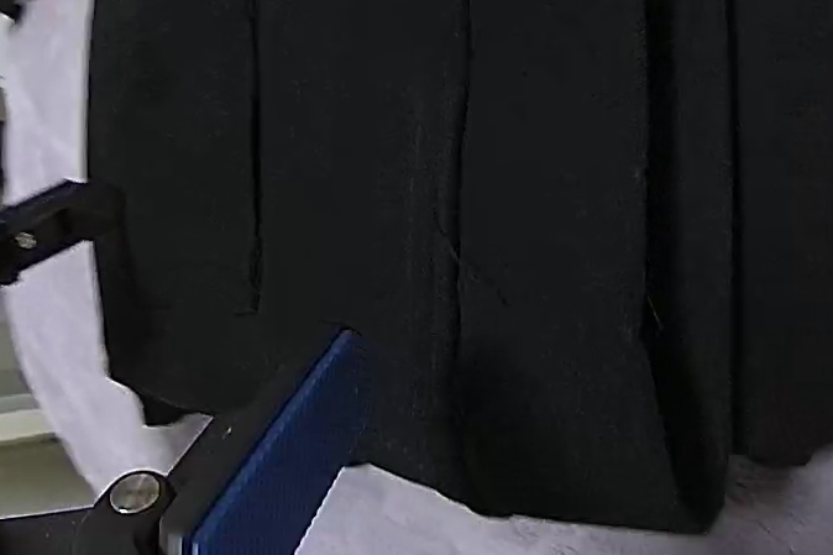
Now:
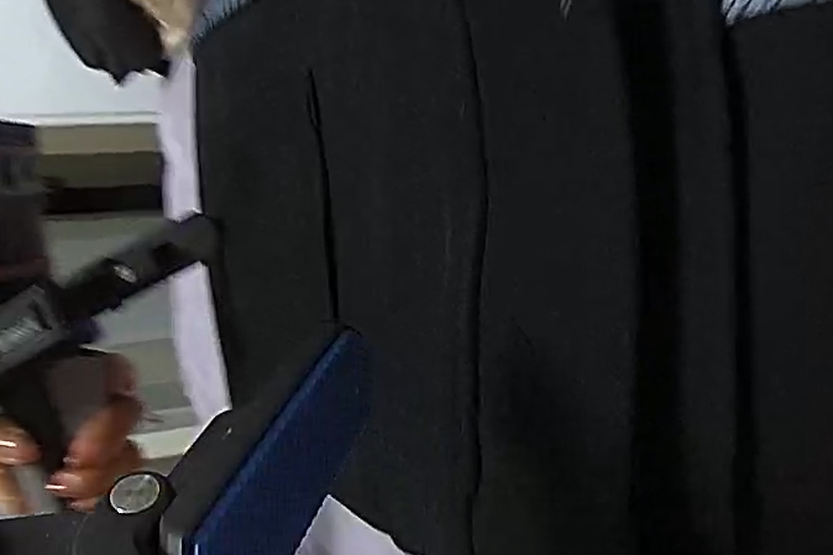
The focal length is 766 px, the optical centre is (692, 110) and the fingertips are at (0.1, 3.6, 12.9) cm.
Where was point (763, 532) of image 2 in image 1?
[749, 385]
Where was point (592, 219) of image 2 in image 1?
[598, 74]
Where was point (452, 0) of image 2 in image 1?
out of view
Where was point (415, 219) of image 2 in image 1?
[378, 99]
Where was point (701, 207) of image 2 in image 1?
[696, 66]
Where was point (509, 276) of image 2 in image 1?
[498, 140]
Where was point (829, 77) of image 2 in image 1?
out of view
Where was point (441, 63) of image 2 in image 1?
out of view
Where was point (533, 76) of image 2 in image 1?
out of view
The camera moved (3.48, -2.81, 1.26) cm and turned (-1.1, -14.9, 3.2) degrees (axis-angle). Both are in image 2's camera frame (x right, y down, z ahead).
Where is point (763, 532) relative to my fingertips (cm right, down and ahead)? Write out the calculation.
In image 1: (749, 385)
Lens distortion: significant, but it mostly cancels in the depth
Corrected for the turn = (749, 385) rotated by (1.1, 14.9, -3.2) degrees = (973, 374)
Shift in x = 973 - 763 = 210 px
Pixels from centre = 973 - 692 = 281 px
Depth = (focal length * move right - pixels from centre * move ahead) / shift = (766 * 3.48 - 281 * 1.26) / 210 = (2665.68 - 354.06) / 210 = 2311.62 / 210 = 11.0 cm
Right of the camera: about 1.1 cm
Down from the camera: about 6.8 cm
From the fingertips = (right, down, depth) - fingertips = (1.1, 6.8, 11.0) - (0.1, 3.6, 12.9) = (1.0, 3.2, -1.9) cm
Is that point where the fingertips would close? no
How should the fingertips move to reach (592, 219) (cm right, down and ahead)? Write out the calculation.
In image 1: (598, 74)
Lens distortion: small
Corrected for the turn = (598, 74) rotated by (1.1, 14.9, -3.2) degrees = (796, 59)
Shift in x = 796 - 592 = 204 px
Pixels from centre = 796 - 692 = 104 px
Depth = (focal length * move right - pixels from centre * move ahead) / shift = (766 * 3.48 - 104 * 1.26) / 204 = (2665.68 - 131.04) / 204 = 2534.64 / 204 = 12.4 cm
Right of the camera = (x - centre x) * depth / focal length = (592 - 692) * 12.4 / 766 = -1.6 cm
Down from the camera = (y - centre y) * depth / focal length = (219 - 110) * 12.4 / 766 = 1.8 cm
From the fingertips = (right, down, depth) - fingertips = (-1.6, 1.8, 12.4) - (0.1, 3.6, 12.9) = (-1.7, -1.8, -0.5) cm
Is that point where the fingertips would close? no
